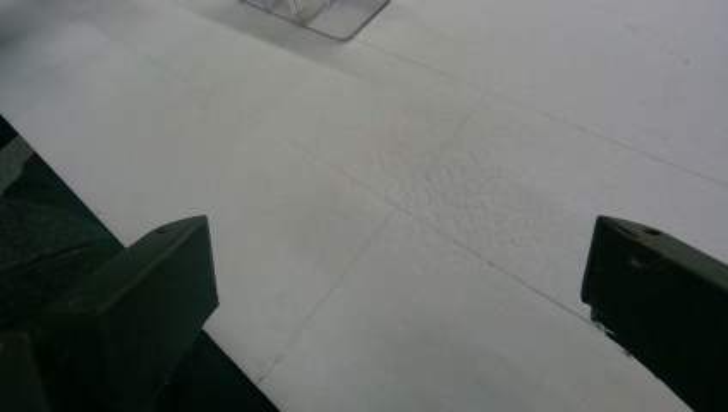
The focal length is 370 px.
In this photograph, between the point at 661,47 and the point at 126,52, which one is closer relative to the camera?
the point at 661,47

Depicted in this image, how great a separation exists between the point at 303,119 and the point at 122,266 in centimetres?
18.4

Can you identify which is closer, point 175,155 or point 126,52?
point 175,155

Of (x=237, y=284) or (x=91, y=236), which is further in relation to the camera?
(x=91, y=236)

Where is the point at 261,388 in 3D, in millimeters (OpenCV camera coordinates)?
(-46, 83, 168)

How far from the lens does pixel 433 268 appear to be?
0.589ft

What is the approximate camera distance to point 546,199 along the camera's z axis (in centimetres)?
18.5

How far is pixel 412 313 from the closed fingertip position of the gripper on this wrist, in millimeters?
74

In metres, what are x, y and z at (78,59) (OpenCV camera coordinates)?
(-0.246, -0.126, 0.319)

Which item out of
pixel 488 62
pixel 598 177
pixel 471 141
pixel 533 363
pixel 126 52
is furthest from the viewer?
pixel 126 52

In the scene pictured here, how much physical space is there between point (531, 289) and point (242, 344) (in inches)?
5.40

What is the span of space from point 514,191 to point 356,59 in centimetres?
14.1

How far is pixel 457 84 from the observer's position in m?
0.230

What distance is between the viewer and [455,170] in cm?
20.2

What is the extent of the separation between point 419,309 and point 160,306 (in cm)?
12.4

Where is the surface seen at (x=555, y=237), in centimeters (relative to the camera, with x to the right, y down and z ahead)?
(9.1, 1.5, 17.6)

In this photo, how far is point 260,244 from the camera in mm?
202

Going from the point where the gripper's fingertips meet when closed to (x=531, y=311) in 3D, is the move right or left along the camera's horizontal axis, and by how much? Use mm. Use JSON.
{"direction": "right", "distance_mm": 65}

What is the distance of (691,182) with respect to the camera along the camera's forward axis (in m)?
0.176

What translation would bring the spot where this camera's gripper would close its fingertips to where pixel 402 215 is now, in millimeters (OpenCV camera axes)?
(12, -1, 83)

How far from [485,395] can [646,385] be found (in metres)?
0.061

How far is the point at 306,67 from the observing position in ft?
0.859

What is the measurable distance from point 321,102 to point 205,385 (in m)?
0.174

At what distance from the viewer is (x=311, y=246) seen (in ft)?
0.645

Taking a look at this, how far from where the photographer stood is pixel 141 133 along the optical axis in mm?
261

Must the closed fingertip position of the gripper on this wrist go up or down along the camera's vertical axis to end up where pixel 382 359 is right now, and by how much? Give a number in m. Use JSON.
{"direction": "down", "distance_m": 0.062}

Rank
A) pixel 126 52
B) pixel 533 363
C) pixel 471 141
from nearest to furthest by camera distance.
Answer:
1. pixel 533 363
2. pixel 471 141
3. pixel 126 52
